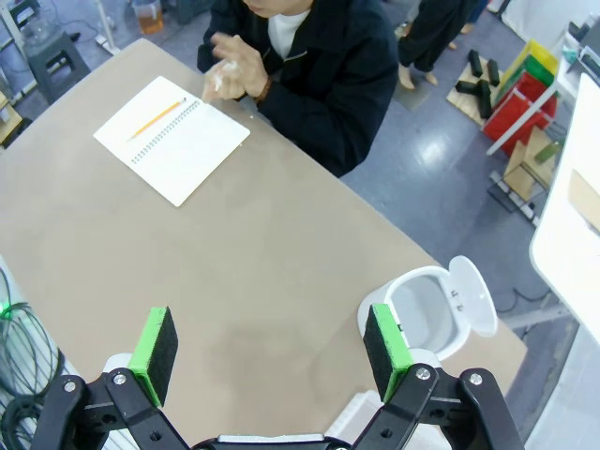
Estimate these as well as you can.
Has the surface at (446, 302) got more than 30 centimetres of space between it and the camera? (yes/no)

Yes.

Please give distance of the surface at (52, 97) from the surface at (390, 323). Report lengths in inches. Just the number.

86.6

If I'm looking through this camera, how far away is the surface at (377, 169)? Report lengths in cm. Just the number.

171.5

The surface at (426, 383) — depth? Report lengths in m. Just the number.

0.087

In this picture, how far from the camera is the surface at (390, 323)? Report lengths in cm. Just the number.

11.8

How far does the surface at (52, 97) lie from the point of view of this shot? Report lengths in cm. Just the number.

151.0

